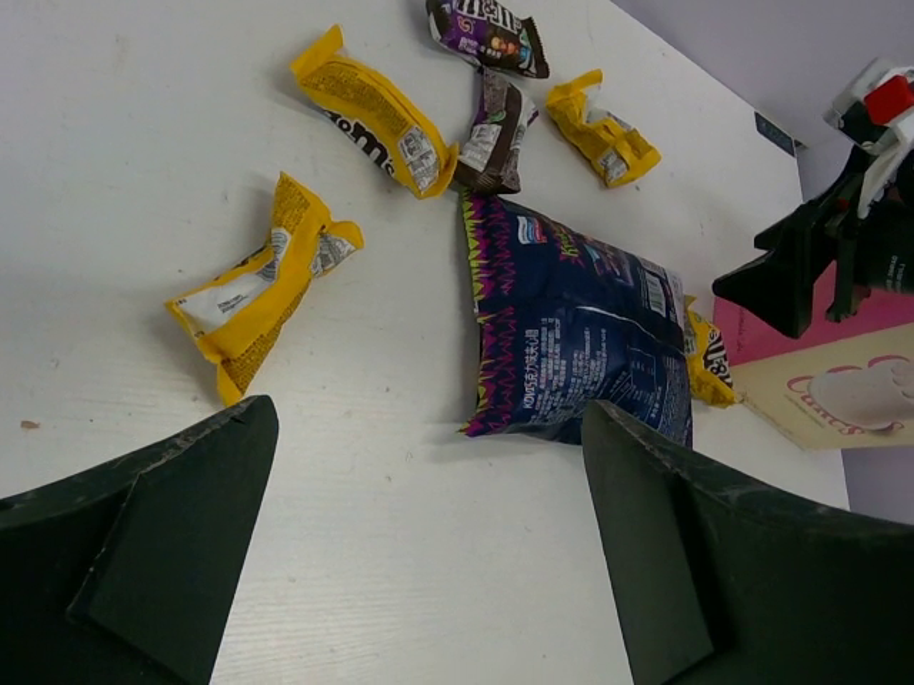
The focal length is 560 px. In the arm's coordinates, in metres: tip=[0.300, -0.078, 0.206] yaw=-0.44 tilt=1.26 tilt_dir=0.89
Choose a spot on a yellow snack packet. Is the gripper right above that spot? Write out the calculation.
Yellow snack packet: at (620, 156)
Going straight down, the gripper lands at: (229, 462)
Error right in the image ≈ 0.306 m
Error up in the image ≈ 0.293 m
Image right, in the arm's axes = (cos(yaw), sin(yaw)) = (cos(-0.44), sin(-0.44)) = (0.905, -0.426)
Image up, in the arm's axes = (-sin(yaw), cos(yaw)) = (0.426, 0.905)
Move = error right × image right + error up × image up = 0.306 × (0.905, -0.426) + 0.293 × (0.426, 0.905) = (0.402, 0.135) m
Goal = tip + move = (0.300, -0.078) + (0.402, 0.135) = (0.702, 0.057) m
Length of the move = √(0.402² + 0.135²) = 0.424 m
Lined up (within 0.02 m)? 0.424 ≥ 0.02, so no
